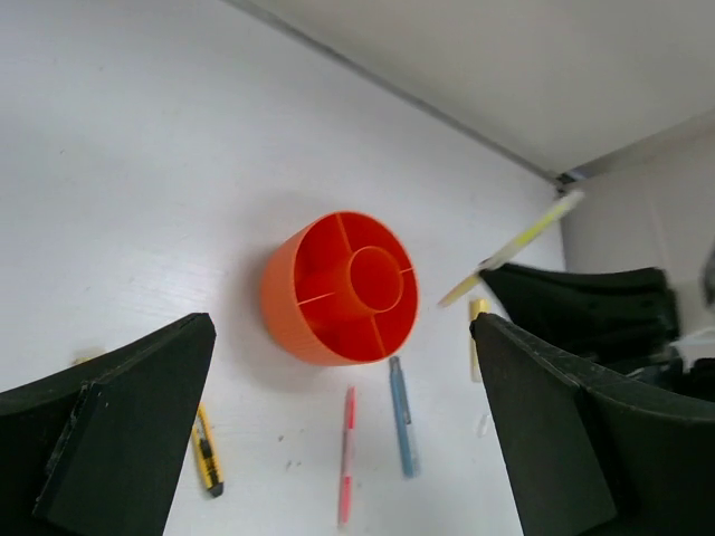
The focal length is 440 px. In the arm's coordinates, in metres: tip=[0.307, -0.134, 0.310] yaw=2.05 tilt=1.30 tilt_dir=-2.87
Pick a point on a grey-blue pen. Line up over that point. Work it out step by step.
Grey-blue pen: pixel (403, 418)
Spot straight below the gripper: (154, 387)
Error right in the picture ≈ 0.282 m
Error up in the picture ≈ -0.024 m
Picture right, in the arm's axes = (cos(yaw), sin(yaw)) = (cos(2.05), sin(2.05)) = (-0.461, 0.887)
Picture up, in the arm's axes = (-sin(yaw), cos(yaw)) = (-0.887, -0.461)
Move = error right · picture right + error up · picture up = 0.282 · (-0.461, 0.887) + (-0.024) · (-0.887, -0.461) = (-0.109, 0.261) m
Target = tip + move = (0.307, -0.134) + (-0.109, 0.261) = (0.198, 0.127) m
Distance to move = √((-0.109)² + 0.261²) = 0.283 m
Lined up to begin with (within 0.02 m)? 0.283 ≥ 0.02, so no
